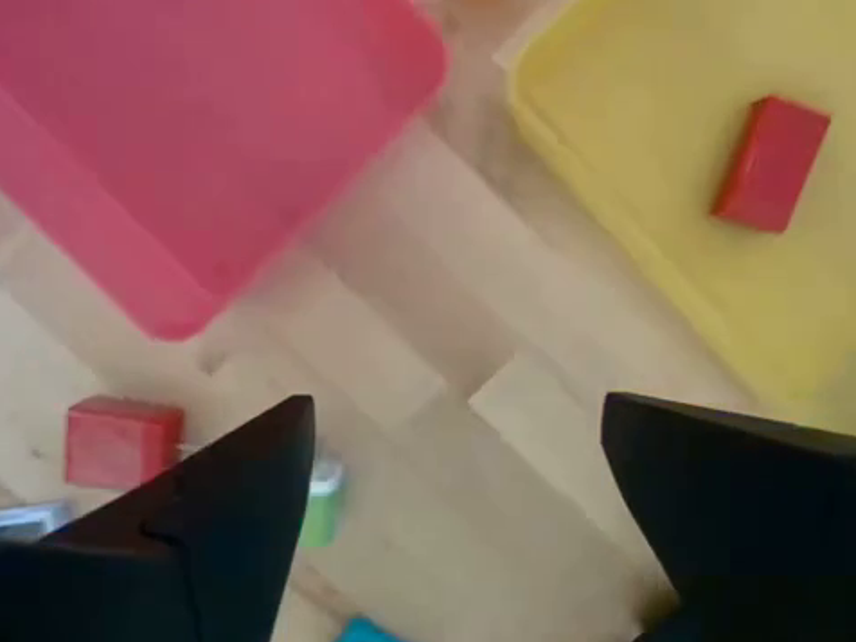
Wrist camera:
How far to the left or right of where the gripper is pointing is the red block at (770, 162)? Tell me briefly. My estimate is 169mm right.
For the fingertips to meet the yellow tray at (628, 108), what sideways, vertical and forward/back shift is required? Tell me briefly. Shift 102mm right, 55mm up and 231mm forward.
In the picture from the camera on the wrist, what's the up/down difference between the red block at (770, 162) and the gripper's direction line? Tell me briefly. Roughly 30mm up.
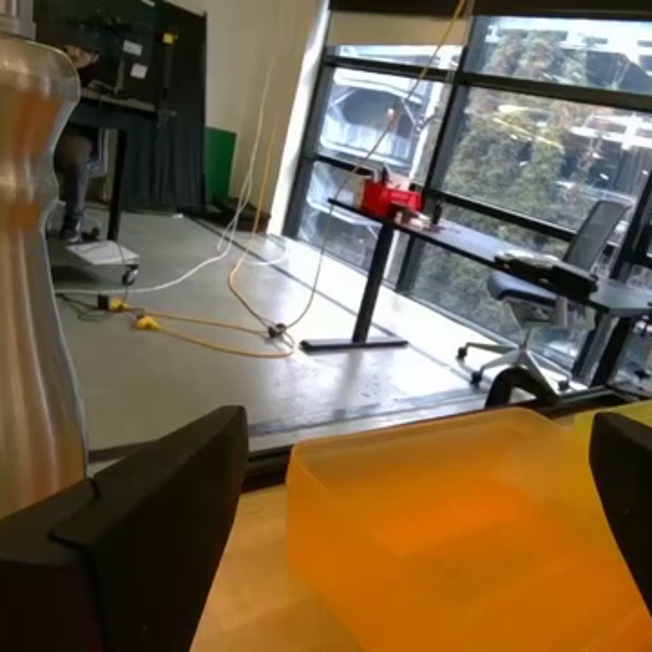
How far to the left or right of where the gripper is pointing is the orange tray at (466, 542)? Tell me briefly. My estimate is 63mm right.
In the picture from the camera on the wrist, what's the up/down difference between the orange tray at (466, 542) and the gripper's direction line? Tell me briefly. Roughly 226mm down.
